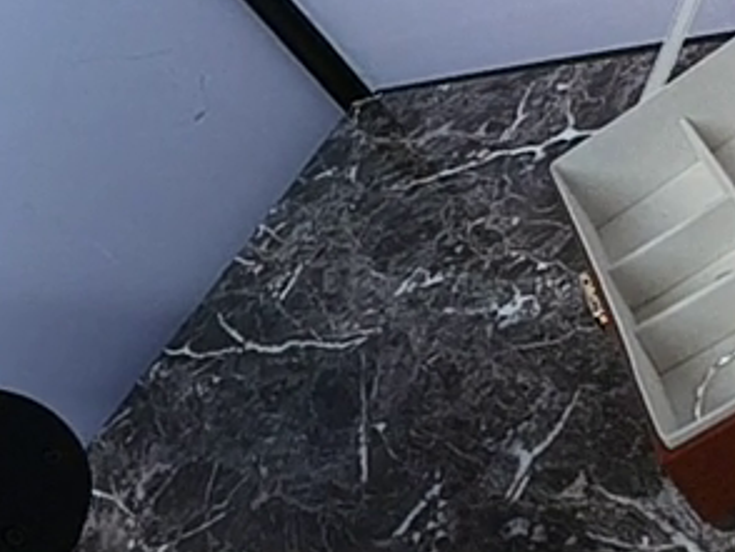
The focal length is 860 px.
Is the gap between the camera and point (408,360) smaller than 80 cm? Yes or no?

Yes.

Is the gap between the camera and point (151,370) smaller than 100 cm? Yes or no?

Yes.

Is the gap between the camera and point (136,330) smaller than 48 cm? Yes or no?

No.

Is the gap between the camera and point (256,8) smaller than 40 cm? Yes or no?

No.

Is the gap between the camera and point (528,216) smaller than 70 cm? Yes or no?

Yes.

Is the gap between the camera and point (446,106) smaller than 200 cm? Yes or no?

Yes.

